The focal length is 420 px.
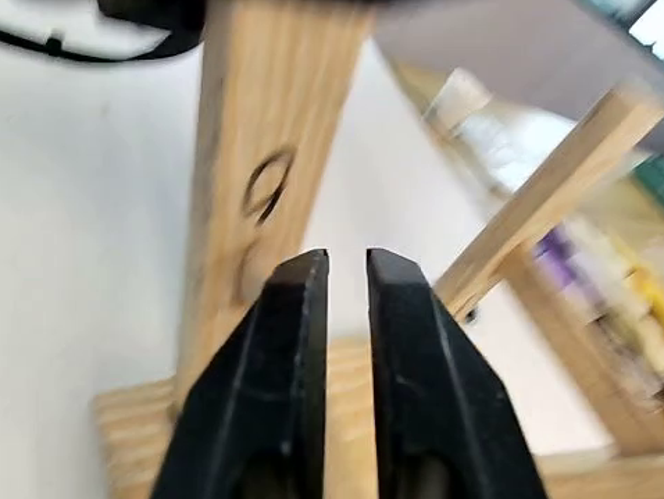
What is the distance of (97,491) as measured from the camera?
0.658 ft

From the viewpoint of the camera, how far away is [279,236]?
144 millimetres

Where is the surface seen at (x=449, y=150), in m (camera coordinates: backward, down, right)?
(-0.663, -0.156, 0.186)

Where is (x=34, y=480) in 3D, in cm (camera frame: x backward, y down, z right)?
(-19.2, 10.4, -13.4)

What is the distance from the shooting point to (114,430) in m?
0.208

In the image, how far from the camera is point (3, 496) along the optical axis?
184 millimetres

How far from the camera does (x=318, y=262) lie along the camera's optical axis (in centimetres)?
9.1

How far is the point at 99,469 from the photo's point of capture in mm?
206

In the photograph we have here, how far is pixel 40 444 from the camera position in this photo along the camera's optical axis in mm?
201

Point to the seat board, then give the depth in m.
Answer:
(143, 435), 0.210 m

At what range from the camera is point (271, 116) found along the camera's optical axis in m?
0.111
